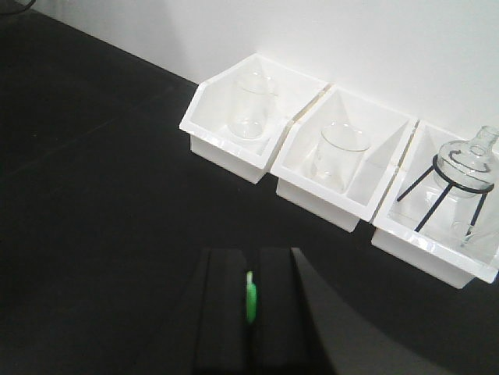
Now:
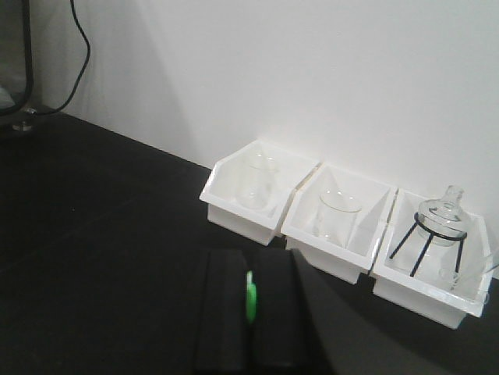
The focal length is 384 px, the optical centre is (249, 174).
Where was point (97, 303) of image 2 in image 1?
[49, 251]
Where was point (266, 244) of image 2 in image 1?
[255, 182]
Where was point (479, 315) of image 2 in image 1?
[491, 281]
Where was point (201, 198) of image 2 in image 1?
[181, 127]
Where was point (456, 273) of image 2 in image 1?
[471, 227]
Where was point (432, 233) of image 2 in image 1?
[450, 183]
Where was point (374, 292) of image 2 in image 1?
[372, 242]
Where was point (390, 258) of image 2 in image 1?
[397, 201]
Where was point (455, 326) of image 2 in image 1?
[460, 286]
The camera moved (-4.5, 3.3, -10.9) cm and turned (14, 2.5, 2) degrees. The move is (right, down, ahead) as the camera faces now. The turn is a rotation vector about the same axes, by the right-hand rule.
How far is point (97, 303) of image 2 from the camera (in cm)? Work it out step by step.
In image 1: (49, 251)
Lens distortion: small
Without the rotation = (49, 251) rotated by (-14, -2.5, -2) degrees = (13, 368)
Shift in x = 13 - 97 = -84 px
Pixels from centre = 13 - 249 = -236 px
Depth = (focal length × move right - pixels from centre × move ahead) / shift = (384 × (-4.5) - (-236) × (-10.9)) / (-84) = (-1728 - 2572.4) / (-84) = -4300.4 / (-84) = 51.2 cm
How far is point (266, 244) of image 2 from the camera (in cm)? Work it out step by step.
In image 1: (255, 182)
Lens distortion: small
Without the rotation = (255, 182) rotated by (-14, -2.5, -2) degrees = (240, 278)
Shift in y = 278 - 244 = 34 px
Pixels from centre = 278 - 174 = 104 px
Depth = (focal length × move down - pixels from centre × move ahead) / shift = (384 × 3.3 - 104 × (-10.9)) / 34 = (1267.2 - (-1133.6)) / 34 = 2400.8 / 34 = 70.6 cm
